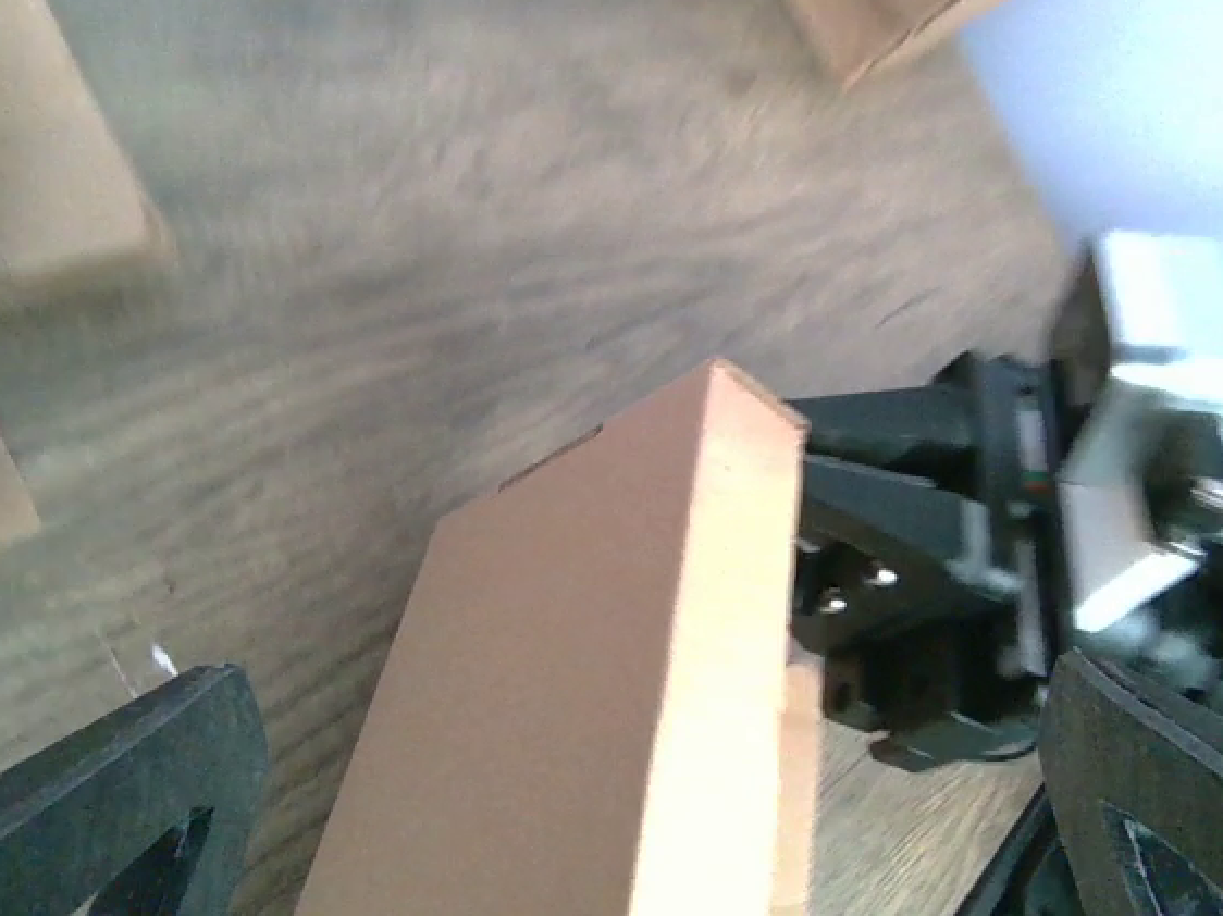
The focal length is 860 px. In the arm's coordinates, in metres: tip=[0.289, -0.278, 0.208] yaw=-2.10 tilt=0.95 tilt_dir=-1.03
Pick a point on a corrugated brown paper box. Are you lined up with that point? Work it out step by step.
Corrugated brown paper box: pixel (590, 736)
Going straight down, the gripper lands at: (273, 722)
Gap right in the picture ≈ 0.028 m
Gap up in the picture ≈ -0.004 m
Picture right, in the arm's axes = (cos(yaw), sin(yaw)) = (cos(-2.10), sin(-2.10)) = (-0.505, -0.863)
Picture up, in the arm's axes = (-sin(yaw), cos(yaw)) = (0.863, -0.505)
Move = gap right × picture right + gap up × picture up = 0.028 × (-0.505, -0.863) + (-0.004) × (0.863, -0.505) = (-0.018, -0.022) m
Goal = tip + move = (0.289, -0.278) + (-0.018, -0.022) = (0.271, -0.300) m
Length of the move = √((-0.018)² + (-0.022)²) = 0.028 m
Lined up (within 0.02 m)? 0.028 ≥ 0.02, so no
